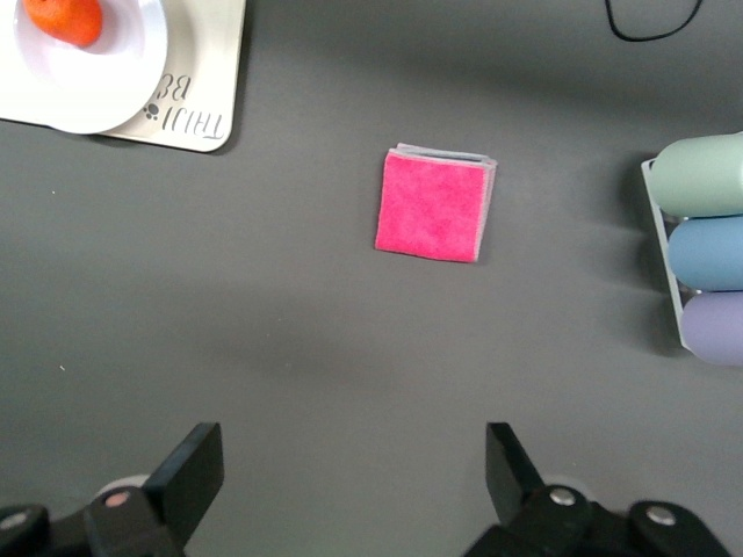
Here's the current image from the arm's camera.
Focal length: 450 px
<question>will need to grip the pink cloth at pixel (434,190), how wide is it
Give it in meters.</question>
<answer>~0.121 meters</answer>
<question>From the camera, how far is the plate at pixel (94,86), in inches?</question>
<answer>~21.9 inches</answer>
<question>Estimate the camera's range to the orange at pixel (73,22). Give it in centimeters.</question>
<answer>~50.2 centimeters</answer>
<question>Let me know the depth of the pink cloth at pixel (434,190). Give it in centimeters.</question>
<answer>~51.3 centimeters</answer>
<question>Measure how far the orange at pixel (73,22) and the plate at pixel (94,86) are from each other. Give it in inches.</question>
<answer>~2.9 inches</answer>
